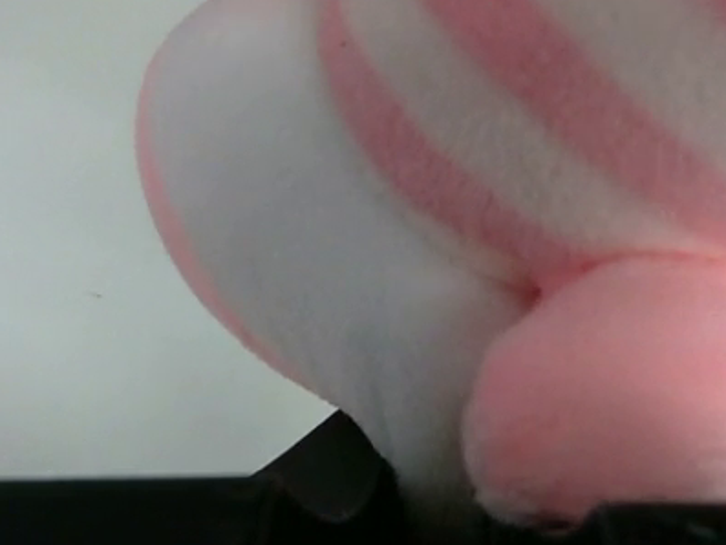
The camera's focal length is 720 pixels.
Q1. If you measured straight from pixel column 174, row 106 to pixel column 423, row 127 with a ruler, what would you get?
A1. 4.0 centimetres

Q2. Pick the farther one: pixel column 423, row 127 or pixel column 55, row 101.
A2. pixel column 55, row 101

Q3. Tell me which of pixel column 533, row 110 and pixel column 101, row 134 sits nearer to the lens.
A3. pixel column 533, row 110

